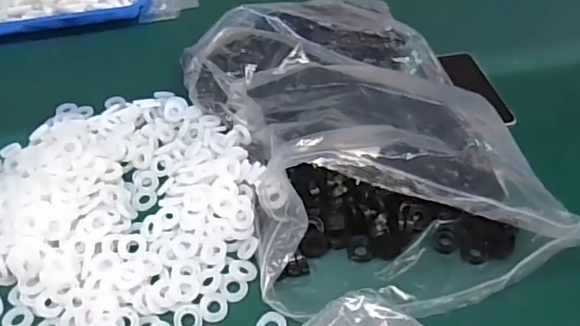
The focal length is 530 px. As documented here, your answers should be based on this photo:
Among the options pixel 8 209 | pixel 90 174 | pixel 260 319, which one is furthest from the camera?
pixel 90 174

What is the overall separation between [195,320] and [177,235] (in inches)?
3.73

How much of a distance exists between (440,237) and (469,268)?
0.040 meters

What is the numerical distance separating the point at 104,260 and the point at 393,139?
0.965 feet

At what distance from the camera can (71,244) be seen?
531 millimetres

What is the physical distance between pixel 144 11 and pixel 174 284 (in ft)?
1.858

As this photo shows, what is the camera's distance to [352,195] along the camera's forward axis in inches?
22.05

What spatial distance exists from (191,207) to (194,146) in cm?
10.4

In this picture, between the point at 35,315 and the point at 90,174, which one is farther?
the point at 90,174

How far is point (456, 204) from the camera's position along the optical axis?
43.0 cm

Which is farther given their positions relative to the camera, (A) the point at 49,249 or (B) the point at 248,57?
(B) the point at 248,57

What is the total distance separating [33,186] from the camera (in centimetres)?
55.4

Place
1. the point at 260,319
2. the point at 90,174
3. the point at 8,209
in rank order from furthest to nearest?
the point at 90,174 > the point at 8,209 > the point at 260,319

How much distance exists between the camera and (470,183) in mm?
564

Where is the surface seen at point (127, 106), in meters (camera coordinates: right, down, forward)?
(-0.215, -0.076, 0.704)

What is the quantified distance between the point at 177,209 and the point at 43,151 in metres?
0.176

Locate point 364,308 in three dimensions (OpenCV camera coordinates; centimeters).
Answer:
(5.0, 9.6, 35.7)

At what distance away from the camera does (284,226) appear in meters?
0.516

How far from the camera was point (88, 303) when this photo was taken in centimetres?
48.6

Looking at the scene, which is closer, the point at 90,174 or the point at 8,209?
the point at 8,209

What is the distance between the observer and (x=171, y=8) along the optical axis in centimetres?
89.3

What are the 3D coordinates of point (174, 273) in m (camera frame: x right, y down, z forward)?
(-0.110, 0.106, 0.516)

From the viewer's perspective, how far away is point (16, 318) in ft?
1.651
